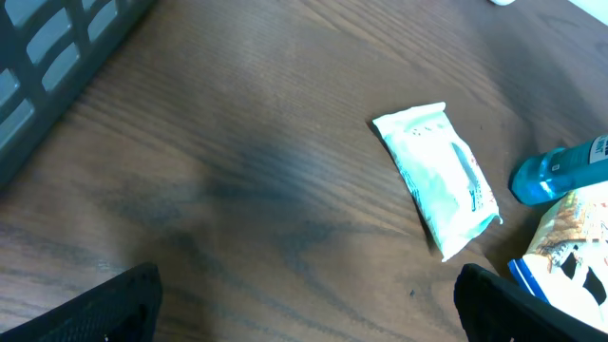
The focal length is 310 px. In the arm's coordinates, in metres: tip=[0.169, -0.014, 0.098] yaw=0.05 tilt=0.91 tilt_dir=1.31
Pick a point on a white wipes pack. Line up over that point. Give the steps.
White wipes pack: pixel (438, 166)
Going straight down, the gripper lands at: (239, 290)
Error right in the picture ≈ 0.139 m
Error up in the picture ≈ 0.091 m
Picture right, in the arm's axes = (cos(yaw), sin(yaw)) = (cos(0.05), sin(0.05)) = (0.999, 0.050)
Picture up, in the arm's axes = (-sin(yaw), cos(yaw)) = (-0.050, 0.999)
Move = error right × picture right + error up × picture up = 0.139 × (0.999, 0.050) + 0.091 × (-0.050, 0.999) = (0.134, 0.098) m
Target = tip + move = (0.169, -0.014) + (0.134, 0.098) = (0.303, 0.084) m
Distance to move = √(0.134² + 0.098²) = 0.166 m
Lined up before moving (within 0.02 m)? 0.166 ≥ 0.02, so no
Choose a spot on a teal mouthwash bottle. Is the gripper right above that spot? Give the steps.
Teal mouthwash bottle: pixel (566, 169)
Going straight down, the gripper lands at: (239, 290)
Error right in the picture ≈ 0.278 m
Error up in the picture ≈ 0.105 m
Picture right, in the arm's axes = (cos(yaw), sin(yaw)) = (cos(0.05), sin(0.05)) = (0.999, 0.050)
Picture up, in the arm's axes = (-sin(yaw), cos(yaw)) = (-0.050, 0.999)
Move = error right × picture right + error up × picture up = 0.278 × (0.999, 0.050) + 0.105 × (-0.050, 0.999) = (0.272, 0.119) m
Target = tip + move = (0.169, -0.014) + (0.272, 0.119) = (0.441, 0.105) m
Distance to move = √(0.272² + 0.119²) = 0.297 m
Lined up (within 0.02 m)? 0.297 ≥ 0.02, so no
